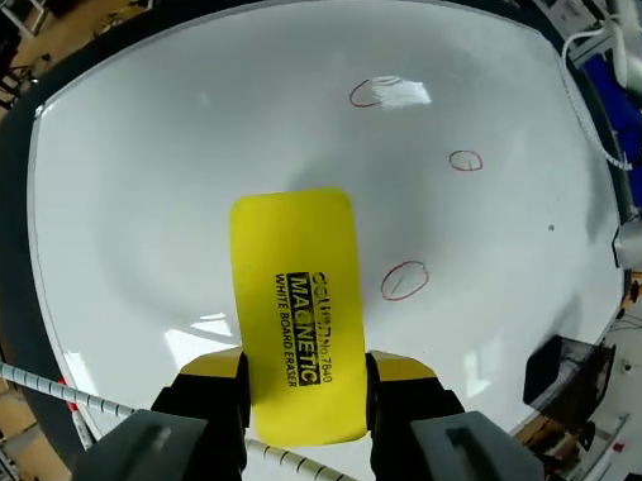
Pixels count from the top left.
Operator: closer one? the yellow eraser at (291,295) / point (128,67)
Robot: the yellow eraser at (291,295)
Operator: closer one? point (526,185) / point (227,90)
Robot: point (227,90)
Operator: closer one? point (503,296) / point (84,180)
Robot: point (84,180)
Operator: What's the z-distance of point (250,79) from the camera? Give it in inches.
Robot: 7.6 inches
Operator: What's the length of the vector from point (227,90) to the yellow eraser at (291,295)? Give it in inches.
Robot: 7.4 inches
Operator: Point (470,281) — depth? Give it in inches.
Robot: 8.2 inches
